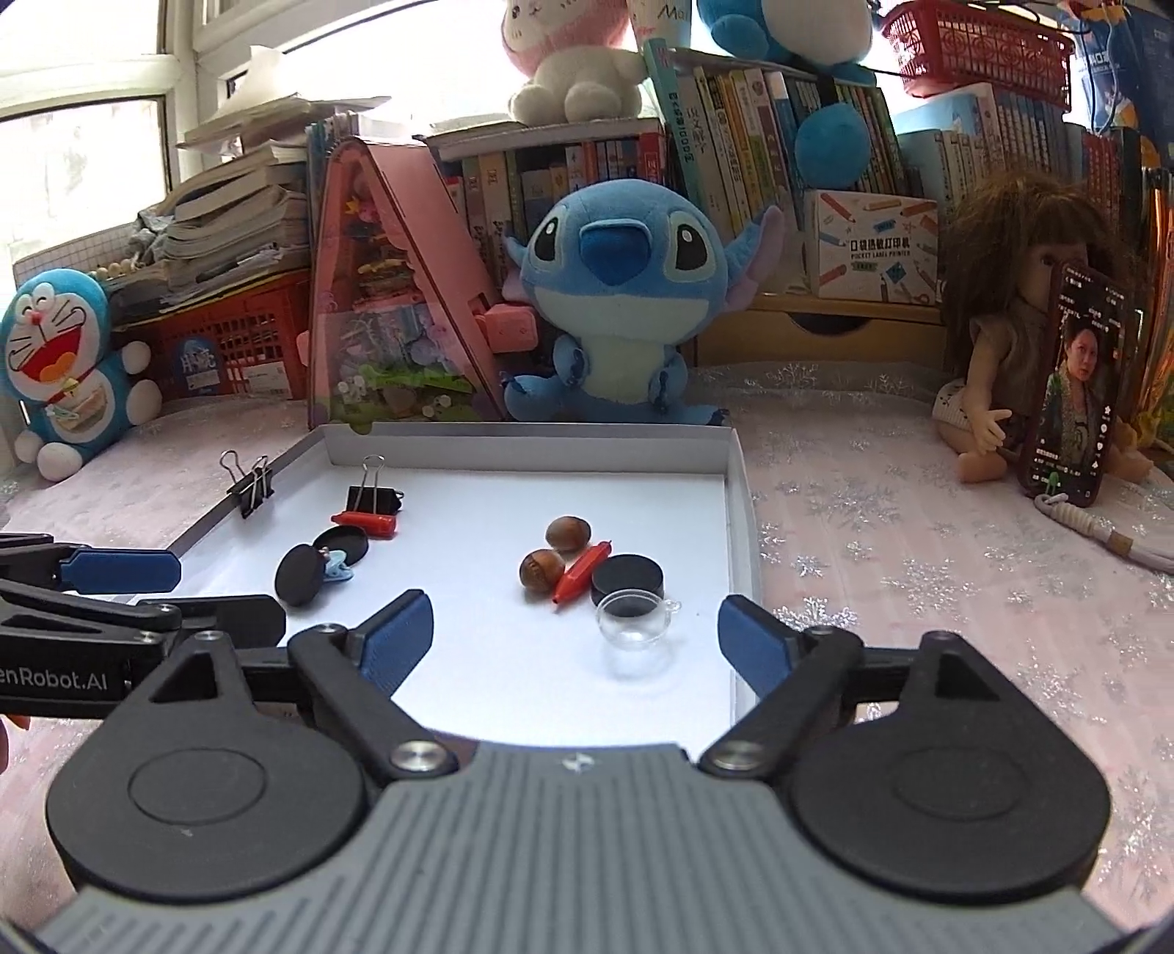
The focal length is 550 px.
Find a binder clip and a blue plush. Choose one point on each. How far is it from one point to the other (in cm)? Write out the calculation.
Binder clip: at (250, 488), depth ≈ 30.5 cm
Blue plush: at (625, 266), depth ≈ 33.2 cm
Gap across the image ≈ 27.8 cm
Depth gap = 33.2 - 30.5 = 2.7 cm
Distance = √(gap across the image² + depth gap²) = √(27.8² + 2.7²) = 27.9 cm
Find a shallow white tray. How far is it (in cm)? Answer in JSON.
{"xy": [511, 671], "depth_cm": 21.3}
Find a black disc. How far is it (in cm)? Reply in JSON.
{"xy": [352, 541], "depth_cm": 28.6}
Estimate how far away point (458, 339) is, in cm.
38.5
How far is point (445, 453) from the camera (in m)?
0.366
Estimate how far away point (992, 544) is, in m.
0.248
